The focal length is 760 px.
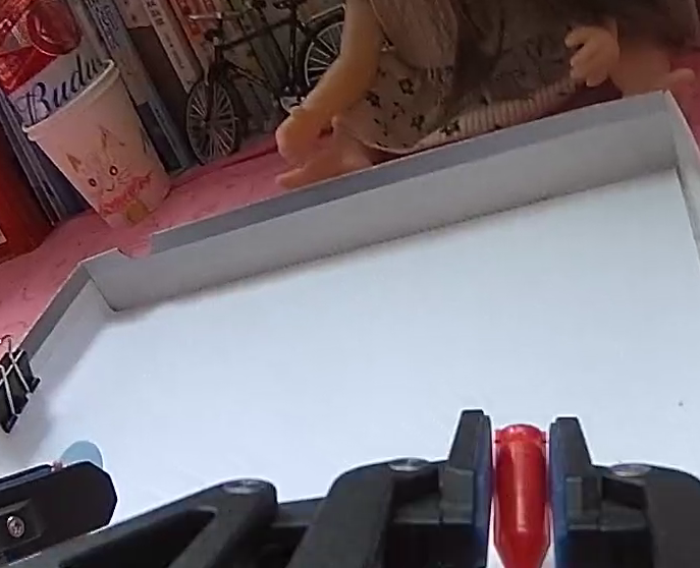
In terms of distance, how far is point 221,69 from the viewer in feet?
1.659

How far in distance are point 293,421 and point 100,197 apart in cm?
30.3

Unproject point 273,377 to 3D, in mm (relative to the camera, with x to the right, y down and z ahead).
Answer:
(-30, 35, 287)

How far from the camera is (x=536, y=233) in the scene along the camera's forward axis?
0.283 meters

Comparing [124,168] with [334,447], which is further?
[124,168]

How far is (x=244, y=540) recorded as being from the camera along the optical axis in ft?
0.266

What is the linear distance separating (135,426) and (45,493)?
13.3 centimetres

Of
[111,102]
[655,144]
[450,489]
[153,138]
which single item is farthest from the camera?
[153,138]

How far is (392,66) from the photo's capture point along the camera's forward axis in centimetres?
39.6

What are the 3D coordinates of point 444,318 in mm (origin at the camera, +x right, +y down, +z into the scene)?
(33, 12, 268)

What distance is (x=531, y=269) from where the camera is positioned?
0.876 ft

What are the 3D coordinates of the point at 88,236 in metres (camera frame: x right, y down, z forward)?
(-0.195, -0.033, 0.537)

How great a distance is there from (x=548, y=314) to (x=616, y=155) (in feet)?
0.265

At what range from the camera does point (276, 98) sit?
0.506 metres

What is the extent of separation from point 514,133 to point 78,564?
25.2 centimetres

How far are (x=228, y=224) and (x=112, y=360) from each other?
0.282ft

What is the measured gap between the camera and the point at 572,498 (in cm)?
9.2

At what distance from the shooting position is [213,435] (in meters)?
0.274

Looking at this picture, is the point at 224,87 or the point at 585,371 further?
the point at 224,87

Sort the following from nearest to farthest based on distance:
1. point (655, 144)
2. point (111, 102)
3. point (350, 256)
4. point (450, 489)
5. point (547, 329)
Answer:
point (450, 489)
point (547, 329)
point (655, 144)
point (350, 256)
point (111, 102)

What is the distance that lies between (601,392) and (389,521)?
0.137 m

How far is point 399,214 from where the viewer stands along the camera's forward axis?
0.320 metres
